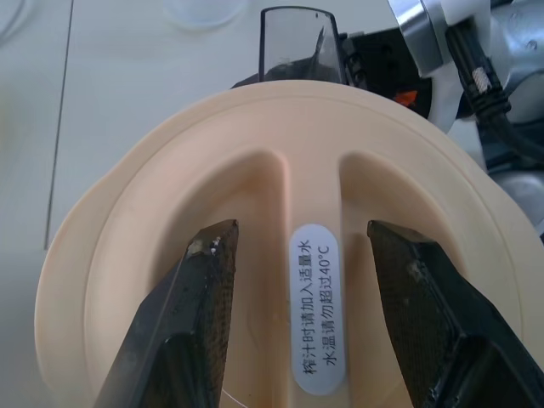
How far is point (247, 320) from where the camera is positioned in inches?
4.03

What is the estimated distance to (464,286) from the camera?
0.068 m

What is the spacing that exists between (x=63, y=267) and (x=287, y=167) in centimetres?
6.4

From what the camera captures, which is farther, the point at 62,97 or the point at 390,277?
the point at 62,97

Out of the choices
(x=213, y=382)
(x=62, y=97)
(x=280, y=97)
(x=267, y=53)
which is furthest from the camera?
(x=62, y=97)

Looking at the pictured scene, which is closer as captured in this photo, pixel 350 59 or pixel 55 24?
pixel 350 59

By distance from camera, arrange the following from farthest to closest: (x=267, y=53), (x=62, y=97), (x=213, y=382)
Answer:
(x=62, y=97), (x=267, y=53), (x=213, y=382)

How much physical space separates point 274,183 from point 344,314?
4.2cm

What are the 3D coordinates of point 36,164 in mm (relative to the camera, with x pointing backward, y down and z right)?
(-270, -32, -189)

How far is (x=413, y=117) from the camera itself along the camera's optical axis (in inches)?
4.03

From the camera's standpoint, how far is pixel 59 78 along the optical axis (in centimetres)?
28.7

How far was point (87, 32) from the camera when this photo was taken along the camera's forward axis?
29.8cm

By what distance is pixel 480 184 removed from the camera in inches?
3.80

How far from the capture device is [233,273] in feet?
0.320

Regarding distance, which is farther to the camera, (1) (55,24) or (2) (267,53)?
(1) (55,24)

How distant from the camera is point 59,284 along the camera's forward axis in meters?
0.083

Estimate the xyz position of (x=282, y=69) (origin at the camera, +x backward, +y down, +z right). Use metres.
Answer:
(-0.127, -0.051, 0.005)

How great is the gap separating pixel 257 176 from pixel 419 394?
7.0 centimetres

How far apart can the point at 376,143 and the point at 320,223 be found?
1.36 inches

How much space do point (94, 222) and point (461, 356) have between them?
0.091m

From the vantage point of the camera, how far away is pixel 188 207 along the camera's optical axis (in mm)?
96

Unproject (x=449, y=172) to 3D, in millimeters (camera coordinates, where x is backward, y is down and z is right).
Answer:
(-97, -9, 53)

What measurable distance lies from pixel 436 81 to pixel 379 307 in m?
0.102
